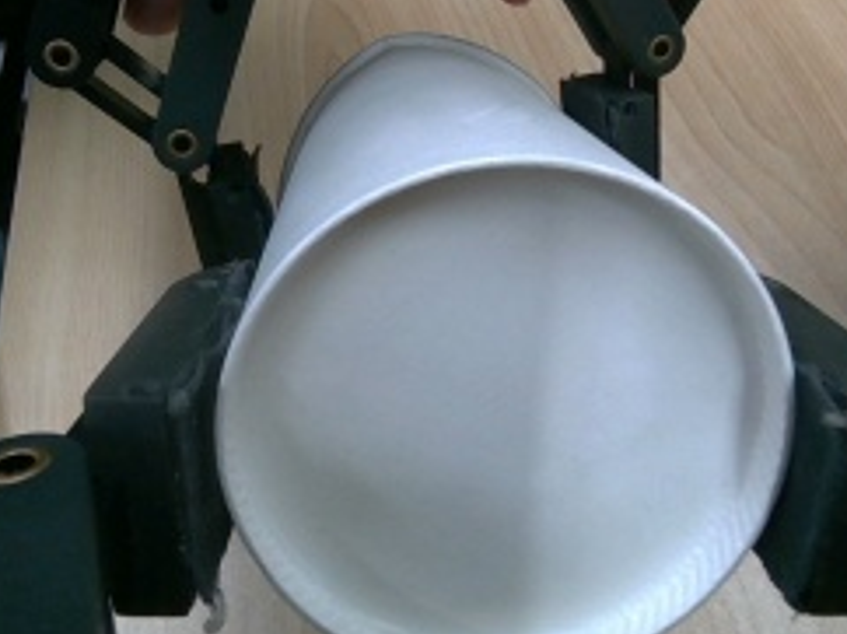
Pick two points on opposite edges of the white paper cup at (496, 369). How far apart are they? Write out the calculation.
True span ≈ 5.3 cm
Edge pixels: (305, 610), (647, 180)
Span in pixels = √((647 − 305)² + (610 − 180)²) = 549 px
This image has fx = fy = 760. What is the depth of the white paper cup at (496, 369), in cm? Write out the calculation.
Depth = focal length × true span / span in pixels = 760 × 5.3 / 549 = 7.3 cm
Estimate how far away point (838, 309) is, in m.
0.200
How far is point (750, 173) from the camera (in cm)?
22.9
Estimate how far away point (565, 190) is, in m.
0.068
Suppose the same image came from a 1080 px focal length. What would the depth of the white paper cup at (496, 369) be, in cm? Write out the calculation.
Depth = focal length × true span / span in pixels = 1080 × 5.3 / 549 = 10.4 cm
